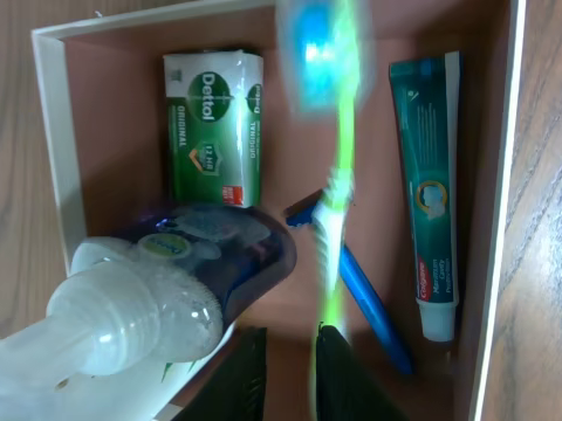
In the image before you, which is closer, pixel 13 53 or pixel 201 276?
pixel 201 276

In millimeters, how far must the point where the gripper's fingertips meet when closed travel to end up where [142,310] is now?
77

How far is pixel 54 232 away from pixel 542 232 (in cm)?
36.0

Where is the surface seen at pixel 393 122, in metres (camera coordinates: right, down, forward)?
(0.060, -0.047, 0.201)

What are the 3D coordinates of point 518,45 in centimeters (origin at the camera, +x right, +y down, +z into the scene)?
(6.3, -4.4, 9.9)

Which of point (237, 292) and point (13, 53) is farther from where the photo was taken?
point (13, 53)

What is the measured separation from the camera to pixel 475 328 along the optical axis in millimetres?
140

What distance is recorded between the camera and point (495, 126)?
120 mm

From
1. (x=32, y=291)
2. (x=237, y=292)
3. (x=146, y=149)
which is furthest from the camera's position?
(x=32, y=291)

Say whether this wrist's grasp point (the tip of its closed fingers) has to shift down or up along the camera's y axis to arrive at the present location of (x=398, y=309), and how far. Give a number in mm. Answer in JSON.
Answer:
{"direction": "down", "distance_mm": 24}

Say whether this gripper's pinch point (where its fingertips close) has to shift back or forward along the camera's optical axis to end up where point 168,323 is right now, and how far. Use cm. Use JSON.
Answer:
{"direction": "forward", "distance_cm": 6.1}

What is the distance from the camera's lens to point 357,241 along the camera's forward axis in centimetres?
22.4

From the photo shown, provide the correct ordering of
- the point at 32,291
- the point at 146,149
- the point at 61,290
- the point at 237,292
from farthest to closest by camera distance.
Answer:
1. the point at 32,291
2. the point at 146,149
3. the point at 237,292
4. the point at 61,290

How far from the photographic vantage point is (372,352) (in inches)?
9.23

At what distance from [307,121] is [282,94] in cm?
2.1

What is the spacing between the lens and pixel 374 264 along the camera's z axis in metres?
0.223

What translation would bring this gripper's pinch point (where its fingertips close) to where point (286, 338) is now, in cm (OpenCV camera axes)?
(0.4, 5.3, 16.1)

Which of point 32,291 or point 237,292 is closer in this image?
point 237,292

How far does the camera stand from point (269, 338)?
10.28 inches

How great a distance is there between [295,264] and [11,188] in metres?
0.280

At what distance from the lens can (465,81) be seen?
0.593ft

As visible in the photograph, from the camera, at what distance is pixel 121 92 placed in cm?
21.2

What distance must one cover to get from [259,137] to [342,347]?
0.158 meters

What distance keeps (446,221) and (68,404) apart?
0.589ft

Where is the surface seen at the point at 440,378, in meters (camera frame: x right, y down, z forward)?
(0.093, 0.098, 0.220)

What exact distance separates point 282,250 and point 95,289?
0.359 ft

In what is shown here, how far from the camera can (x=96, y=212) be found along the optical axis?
20.8cm
